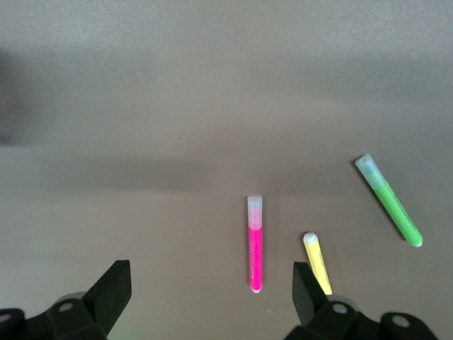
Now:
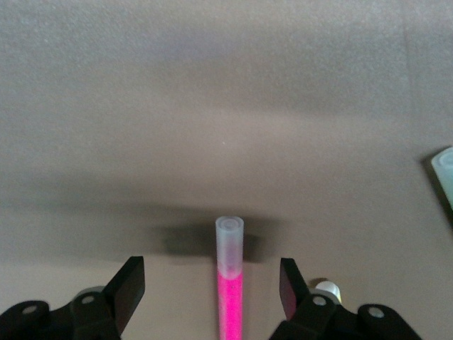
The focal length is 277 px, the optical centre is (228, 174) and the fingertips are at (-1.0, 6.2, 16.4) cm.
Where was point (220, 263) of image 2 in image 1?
[249, 221]
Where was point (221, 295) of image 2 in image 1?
[250, 241]
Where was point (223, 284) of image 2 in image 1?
[252, 234]
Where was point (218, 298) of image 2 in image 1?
[248, 243]
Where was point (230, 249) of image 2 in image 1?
[255, 213]
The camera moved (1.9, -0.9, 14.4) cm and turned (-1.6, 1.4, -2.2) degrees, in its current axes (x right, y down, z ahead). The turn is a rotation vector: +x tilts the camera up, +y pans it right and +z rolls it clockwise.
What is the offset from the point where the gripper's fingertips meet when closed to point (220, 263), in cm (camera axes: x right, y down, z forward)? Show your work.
In image 1: (249, 221)
Lens distortion: small
Without the rotation = (249, 221) rotated by (1.6, -1.4, 2.2) degrees = (240, 214)
Shift in y = 214 - 263 = -49 px
Pixels from centre = 214 - 174 = 40 px
Depth = (focal length * move down - pixels from centre * move ahead) / shift = (277 * (-0.9) - 40 * 14.4) / (-49) = (-249.3 - 576) / (-49) = -825.3 / (-49) = 16.8 cm
Right of the camera = (x - centre x) * depth / focal length = (220 - 228) * 16.8 / 277 = -0.5 cm
Down from the camera = (y - centre y) * depth / focal length = (263 - 174) * 16.8 / 277 = 5.4 cm
From the fingertips = (right, down, depth) - fingertips = (-0.5, 5.4, 16.8) - (-1.0, 6.2, 16.4) = (0.5, -0.8, 0.4) cm
Between the fingers? yes
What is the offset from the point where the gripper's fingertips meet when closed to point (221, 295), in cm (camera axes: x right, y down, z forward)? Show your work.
In image 1: (250, 241)
Lens distortion: small
Without the rotation = (250, 241) rotated by (1.6, -1.4, 2.2) degrees = (241, 233)
Shift in y = 233 - 295 = -62 px
Pixels from centre = 233 - 174 = 59 px
Depth = (focal length * move down - pixels from centre * move ahead) / shift = (277 * (-0.9) - 59 * 14.4) / (-62) = (-249.3 - 849.6) / (-62) = -1098.9 / (-62) = 17.7 cm
Right of the camera = (x - centre x) * depth / focal length = (221 - 228) * 17.7 / 277 = -0.4 cm
Down from the camera = (y - centre y) * depth / focal length = (295 - 174) * 17.7 / 277 = 7.7 cm
From the fingertips = (right, down, depth) - fingertips = (-0.4, 7.7, 17.7) - (-1.0, 6.2, 16.4) = (0.6, 1.5, 1.3) cm
Between the fingers? maybe
